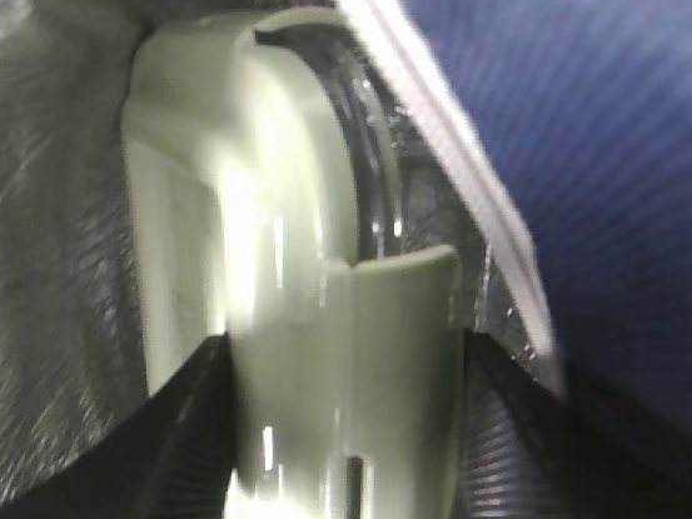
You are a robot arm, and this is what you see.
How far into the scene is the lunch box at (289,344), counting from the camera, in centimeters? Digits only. 10.0
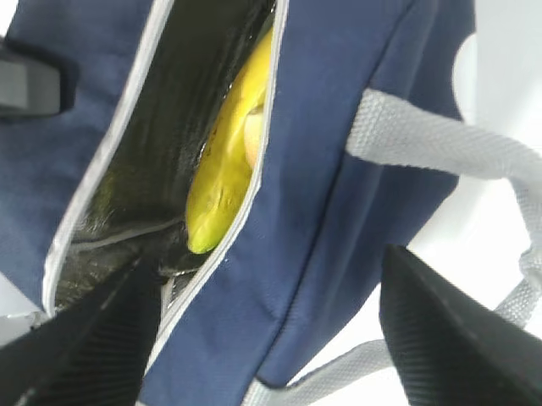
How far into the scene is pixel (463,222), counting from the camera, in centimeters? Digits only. 26.2
